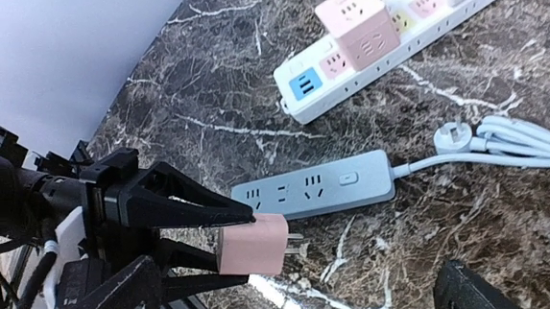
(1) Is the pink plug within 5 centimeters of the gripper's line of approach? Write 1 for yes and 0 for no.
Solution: 0
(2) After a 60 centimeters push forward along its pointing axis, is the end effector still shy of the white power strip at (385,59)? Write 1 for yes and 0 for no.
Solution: 0
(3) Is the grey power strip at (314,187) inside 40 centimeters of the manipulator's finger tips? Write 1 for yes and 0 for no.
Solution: 1
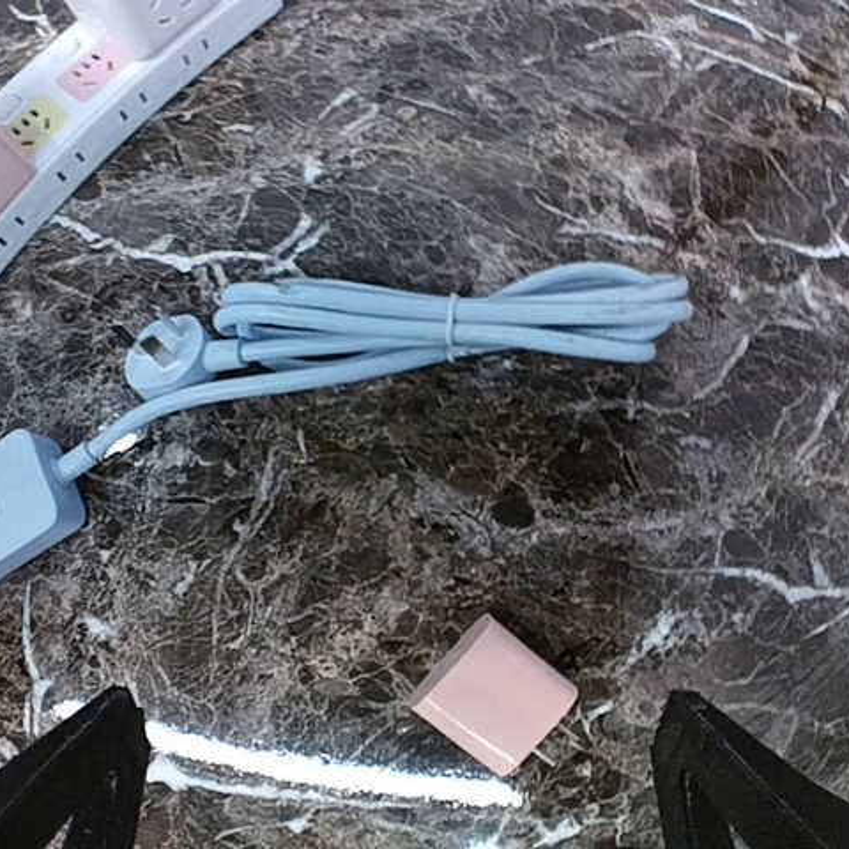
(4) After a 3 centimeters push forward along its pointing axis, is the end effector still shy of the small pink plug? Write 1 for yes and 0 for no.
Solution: 1
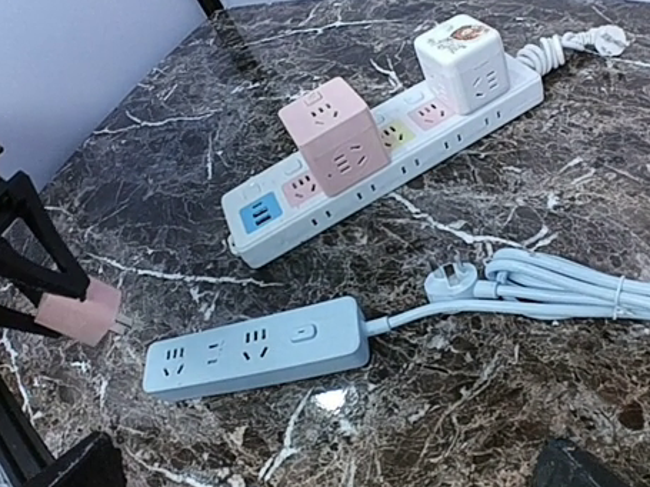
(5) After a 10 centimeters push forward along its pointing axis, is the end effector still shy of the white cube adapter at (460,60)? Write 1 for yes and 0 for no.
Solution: 1
